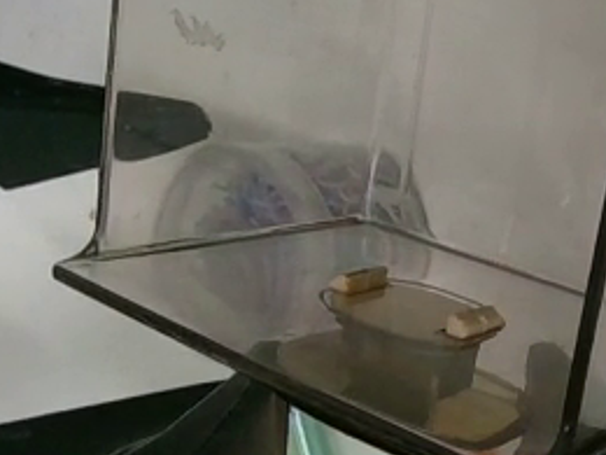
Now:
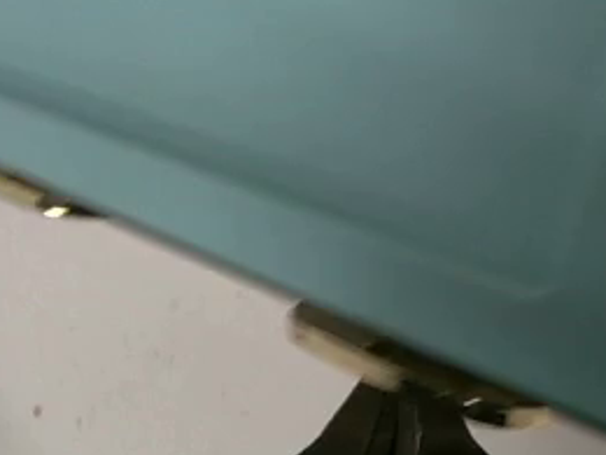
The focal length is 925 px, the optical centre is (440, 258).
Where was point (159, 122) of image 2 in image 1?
out of view
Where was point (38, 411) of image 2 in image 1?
[85, 205]
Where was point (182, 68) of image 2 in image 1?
out of view
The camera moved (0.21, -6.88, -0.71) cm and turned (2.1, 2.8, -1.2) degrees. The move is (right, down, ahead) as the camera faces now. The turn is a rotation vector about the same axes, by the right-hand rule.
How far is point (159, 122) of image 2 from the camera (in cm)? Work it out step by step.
In image 1: out of view, so can't triangulate
Depth by eye: about 9.7 cm
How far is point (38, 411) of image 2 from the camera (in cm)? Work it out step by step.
In image 1: (85, 205)
Lens distortion: small
With the camera's turn undone = (85, 205) rotated by (-2.1, -2.8, 1.2) degrees = (34, 230)
Shift in y = 230 - 411 = -181 px
Pixels from centre = 230 - 258 = -28 px
Depth = (focal length * move down - pixels from centre * move ahead) / shift = (925 * (-6.88) - (-28) * (-0.71)) / (-181) = (-6364 - 19.88) / (-181) = -6383.88 / (-181) = 35.3 cm
